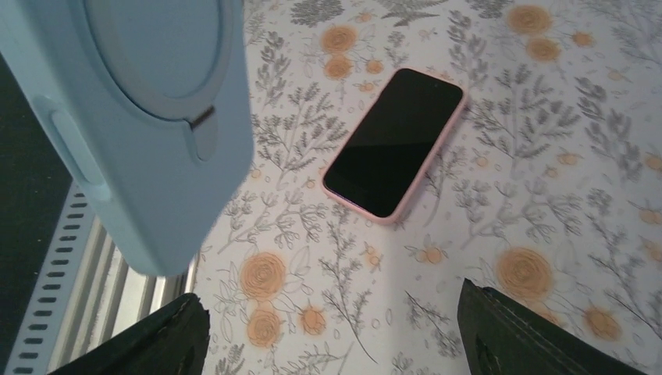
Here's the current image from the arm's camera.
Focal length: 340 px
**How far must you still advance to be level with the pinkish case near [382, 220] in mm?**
163

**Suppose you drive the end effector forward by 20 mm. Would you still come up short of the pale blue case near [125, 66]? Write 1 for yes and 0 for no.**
0

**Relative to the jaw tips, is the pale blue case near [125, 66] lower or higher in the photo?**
higher

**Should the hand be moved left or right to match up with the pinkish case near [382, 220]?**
right

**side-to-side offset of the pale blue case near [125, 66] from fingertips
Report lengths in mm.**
left 50

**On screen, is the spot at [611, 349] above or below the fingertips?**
below

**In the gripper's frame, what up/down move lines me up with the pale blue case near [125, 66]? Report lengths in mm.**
up 65

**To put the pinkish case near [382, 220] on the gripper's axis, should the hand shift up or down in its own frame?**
down

